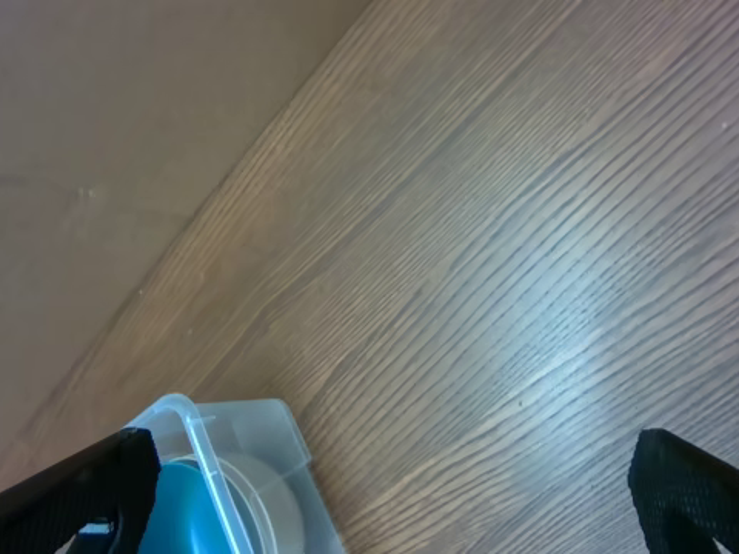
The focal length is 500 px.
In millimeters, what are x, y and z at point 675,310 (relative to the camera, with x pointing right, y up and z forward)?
(220, -24, 349)

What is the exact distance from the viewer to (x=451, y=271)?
1.425 ft

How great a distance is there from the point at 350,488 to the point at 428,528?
82mm

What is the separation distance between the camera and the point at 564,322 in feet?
1.27

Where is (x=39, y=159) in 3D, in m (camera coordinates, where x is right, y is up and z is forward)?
(-0.279, 0.100, 0.429)

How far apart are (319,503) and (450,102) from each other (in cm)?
39.8

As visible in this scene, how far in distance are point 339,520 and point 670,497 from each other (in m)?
0.45

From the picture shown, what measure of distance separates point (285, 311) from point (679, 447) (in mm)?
462

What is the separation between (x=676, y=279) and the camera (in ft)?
1.15

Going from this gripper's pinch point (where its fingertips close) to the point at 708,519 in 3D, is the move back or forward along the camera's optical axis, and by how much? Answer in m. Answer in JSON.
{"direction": "back", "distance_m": 0.024}

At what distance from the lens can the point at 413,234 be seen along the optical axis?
0.46m

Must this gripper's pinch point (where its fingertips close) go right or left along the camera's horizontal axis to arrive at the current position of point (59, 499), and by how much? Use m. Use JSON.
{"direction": "left", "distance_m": 0.046}

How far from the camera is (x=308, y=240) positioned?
0.51 metres

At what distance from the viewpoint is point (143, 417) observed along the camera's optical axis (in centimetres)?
46.7

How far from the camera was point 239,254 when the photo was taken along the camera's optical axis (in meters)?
0.56

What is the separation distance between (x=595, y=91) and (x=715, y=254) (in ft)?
0.50

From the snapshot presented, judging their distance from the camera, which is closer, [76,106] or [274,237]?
[76,106]

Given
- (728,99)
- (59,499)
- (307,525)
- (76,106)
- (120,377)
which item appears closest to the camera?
(59,499)

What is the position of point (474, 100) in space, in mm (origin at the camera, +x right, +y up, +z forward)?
(93, 155, 434)

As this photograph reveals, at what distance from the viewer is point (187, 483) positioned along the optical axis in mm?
481

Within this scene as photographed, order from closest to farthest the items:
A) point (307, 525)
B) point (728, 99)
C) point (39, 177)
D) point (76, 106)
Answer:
point (728, 99) < point (76, 106) < point (39, 177) < point (307, 525)

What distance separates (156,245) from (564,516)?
0.51 m

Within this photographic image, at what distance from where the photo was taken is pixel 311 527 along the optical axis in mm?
480

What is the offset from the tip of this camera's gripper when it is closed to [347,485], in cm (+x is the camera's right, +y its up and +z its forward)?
(-2.4, -16.2, 37.7)

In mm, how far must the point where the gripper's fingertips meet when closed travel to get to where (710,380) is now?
338

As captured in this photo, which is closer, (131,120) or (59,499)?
(59,499)
